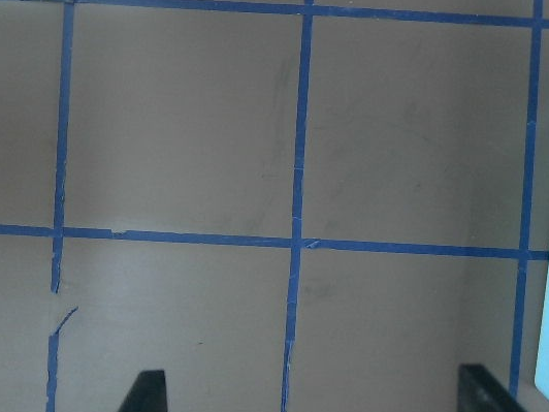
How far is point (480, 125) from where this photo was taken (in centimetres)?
49.3

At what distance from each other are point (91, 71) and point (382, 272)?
0.365 metres

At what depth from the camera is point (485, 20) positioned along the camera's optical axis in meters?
0.488

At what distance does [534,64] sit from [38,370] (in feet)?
1.991

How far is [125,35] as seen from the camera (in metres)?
0.486

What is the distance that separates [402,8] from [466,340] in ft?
1.156

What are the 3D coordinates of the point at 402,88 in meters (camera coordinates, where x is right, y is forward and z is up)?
(0.133, 0.490, 0.122)

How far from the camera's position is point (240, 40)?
19.18 inches

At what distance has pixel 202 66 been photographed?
488mm

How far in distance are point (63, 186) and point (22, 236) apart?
0.223 feet

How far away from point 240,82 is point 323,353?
0.970 feet

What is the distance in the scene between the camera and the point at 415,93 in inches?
19.32

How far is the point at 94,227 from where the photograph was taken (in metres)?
0.495

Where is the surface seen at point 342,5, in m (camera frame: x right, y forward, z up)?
(0.069, 0.486, 0.205)

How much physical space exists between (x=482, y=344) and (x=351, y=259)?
166 millimetres

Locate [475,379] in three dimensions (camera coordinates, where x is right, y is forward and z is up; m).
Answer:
(0.057, 0.134, -0.049)

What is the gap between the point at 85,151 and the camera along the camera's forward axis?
49.2cm

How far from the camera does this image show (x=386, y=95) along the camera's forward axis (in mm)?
491
